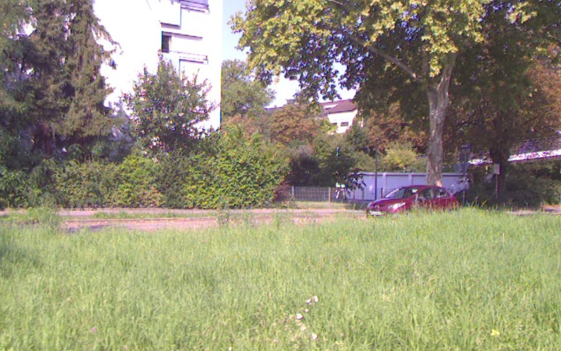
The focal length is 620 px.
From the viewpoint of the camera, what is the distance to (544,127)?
155ft

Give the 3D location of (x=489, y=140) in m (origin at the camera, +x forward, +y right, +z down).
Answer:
(47.86, 14.87, -2.40)

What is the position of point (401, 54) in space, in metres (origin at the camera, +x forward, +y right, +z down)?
(37.78, 6.91, -6.79)

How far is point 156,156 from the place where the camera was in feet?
91.6

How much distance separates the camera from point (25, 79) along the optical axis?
23.4 meters

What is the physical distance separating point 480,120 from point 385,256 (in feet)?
124

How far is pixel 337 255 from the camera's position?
7.92 metres

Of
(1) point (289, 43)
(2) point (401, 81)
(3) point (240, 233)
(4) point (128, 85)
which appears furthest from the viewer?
(2) point (401, 81)

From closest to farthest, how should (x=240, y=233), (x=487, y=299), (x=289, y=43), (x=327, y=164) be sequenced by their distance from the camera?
1. (x=487, y=299)
2. (x=240, y=233)
3. (x=289, y=43)
4. (x=327, y=164)

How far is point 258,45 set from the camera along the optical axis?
2996 cm

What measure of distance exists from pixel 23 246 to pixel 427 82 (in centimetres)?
2680

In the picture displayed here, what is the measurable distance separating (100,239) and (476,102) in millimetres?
40017

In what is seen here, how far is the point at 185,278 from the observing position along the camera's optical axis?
6243 mm

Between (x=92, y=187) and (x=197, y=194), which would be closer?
(x=92, y=187)

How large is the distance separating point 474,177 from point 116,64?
1017 inches

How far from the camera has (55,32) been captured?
2488cm

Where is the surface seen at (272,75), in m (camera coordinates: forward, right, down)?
(29.36, -0.45, -4.47)

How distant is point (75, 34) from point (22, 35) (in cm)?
276

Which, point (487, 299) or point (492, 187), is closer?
point (487, 299)

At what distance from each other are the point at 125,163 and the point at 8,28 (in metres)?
7.65

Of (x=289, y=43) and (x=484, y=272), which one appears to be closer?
(x=484, y=272)

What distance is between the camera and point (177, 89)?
92.9 feet

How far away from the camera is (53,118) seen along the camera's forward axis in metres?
24.4
